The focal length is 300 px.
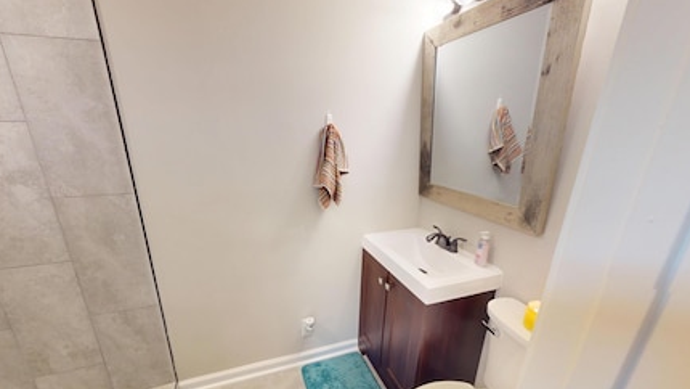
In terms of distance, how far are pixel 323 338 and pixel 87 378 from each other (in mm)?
1204

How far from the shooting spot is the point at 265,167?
145cm

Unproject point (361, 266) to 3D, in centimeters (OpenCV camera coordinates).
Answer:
(7, 43, 175)

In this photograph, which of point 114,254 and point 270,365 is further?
point 270,365

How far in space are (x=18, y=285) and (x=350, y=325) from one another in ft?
5.30

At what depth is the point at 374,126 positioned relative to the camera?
5.31 ft

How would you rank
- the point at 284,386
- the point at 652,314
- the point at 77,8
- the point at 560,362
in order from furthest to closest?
the point at 284,386 → the point at 77,8 → the point at 560,362 → the point at 652,314

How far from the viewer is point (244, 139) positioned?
139 cm

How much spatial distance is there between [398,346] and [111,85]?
64.9 inches

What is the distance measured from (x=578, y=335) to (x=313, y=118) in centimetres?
135

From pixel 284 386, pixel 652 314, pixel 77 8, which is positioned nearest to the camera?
pixel 652 314

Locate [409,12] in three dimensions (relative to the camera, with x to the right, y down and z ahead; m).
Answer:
(0.28, -0.86, 1.58)

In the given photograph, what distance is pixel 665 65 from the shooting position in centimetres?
26

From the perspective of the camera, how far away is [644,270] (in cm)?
26

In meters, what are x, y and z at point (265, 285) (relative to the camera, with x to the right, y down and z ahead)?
(-0.45, 0.50, 1.57)

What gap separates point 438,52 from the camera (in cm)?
156

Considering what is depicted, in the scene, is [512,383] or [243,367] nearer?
[512,383]

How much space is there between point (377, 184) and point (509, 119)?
0.67 metres

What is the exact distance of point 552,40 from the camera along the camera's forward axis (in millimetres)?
1127

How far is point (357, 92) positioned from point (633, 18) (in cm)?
133

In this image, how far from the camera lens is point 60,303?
1163mm

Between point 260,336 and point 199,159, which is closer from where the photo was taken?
point 199,159

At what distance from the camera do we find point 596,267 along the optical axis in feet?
0.97
